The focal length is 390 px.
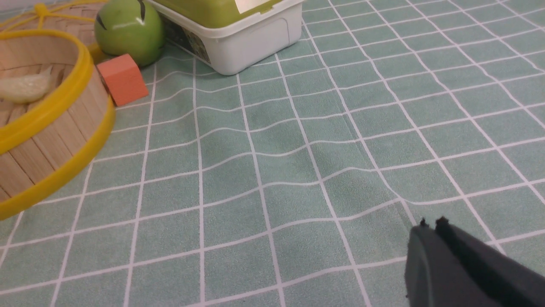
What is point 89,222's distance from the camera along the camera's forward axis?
0.965 ft

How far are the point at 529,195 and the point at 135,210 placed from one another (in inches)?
11.18

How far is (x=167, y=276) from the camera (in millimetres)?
252

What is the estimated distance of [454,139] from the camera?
0.31m

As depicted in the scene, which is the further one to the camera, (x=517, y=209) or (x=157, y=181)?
(x=157, y=181)

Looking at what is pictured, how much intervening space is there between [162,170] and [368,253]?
183 millimetres

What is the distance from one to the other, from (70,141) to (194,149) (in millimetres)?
102

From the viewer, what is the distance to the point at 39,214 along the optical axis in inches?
12.05

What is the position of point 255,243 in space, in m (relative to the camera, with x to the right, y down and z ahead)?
(-0.017, 0.056, 0.261)

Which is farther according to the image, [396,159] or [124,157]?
[124,157]

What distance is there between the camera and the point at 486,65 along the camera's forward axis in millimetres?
386

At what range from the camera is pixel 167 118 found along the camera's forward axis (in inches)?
15.07

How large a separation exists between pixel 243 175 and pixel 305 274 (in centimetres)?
10.1

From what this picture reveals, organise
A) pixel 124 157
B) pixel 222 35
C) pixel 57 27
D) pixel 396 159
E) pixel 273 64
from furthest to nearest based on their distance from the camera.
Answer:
pixel 57 27 > pixel 273 64 > pixel 222 35 > pixel 124 157 > pixel 396 159

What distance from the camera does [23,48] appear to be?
42.3cm

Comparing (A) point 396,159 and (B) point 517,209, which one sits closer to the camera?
(B) point 517,209

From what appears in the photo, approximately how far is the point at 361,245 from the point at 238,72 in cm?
25.7

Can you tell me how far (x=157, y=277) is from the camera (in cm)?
25.2

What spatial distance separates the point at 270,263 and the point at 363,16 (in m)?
0.37

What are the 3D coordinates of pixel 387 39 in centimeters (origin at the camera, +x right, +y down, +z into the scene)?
(12.4, -14.1, 44.9)

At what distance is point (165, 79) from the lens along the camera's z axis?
43.3 cm

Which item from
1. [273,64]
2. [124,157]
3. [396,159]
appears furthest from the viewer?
[273,64]

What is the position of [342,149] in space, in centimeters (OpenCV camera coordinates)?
(5.1, -1.0, 31.8)
